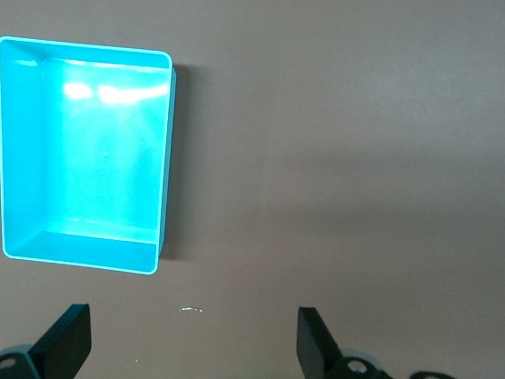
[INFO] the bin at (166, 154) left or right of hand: Left
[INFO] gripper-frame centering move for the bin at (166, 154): Left by 7 centimeters, up by 9 centimeters
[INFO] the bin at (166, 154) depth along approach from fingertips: 38 centimeters
